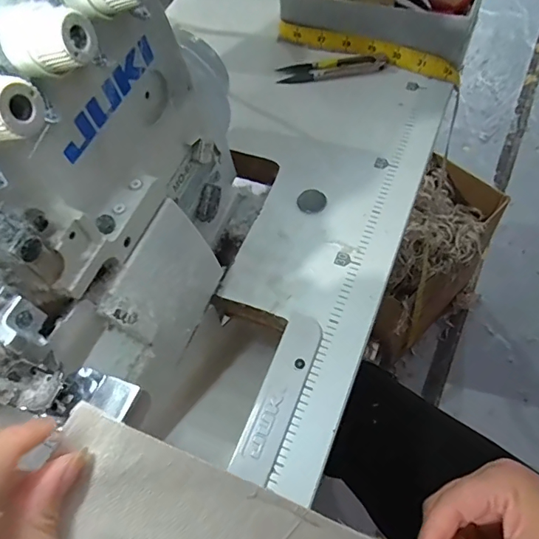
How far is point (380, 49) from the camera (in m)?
0.44
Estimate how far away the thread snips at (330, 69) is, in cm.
44.4
